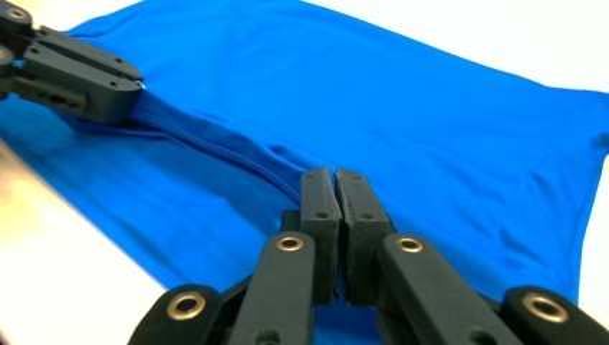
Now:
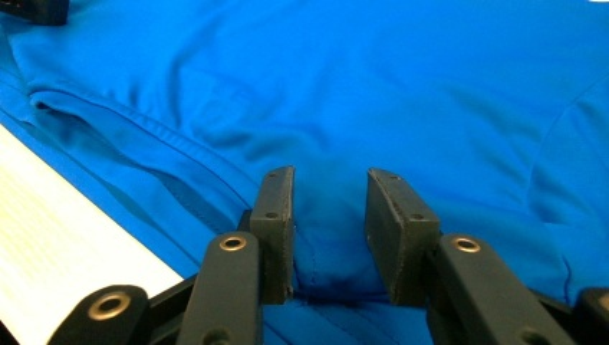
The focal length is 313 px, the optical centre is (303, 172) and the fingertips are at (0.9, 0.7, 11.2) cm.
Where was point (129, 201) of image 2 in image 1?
[144, 240]
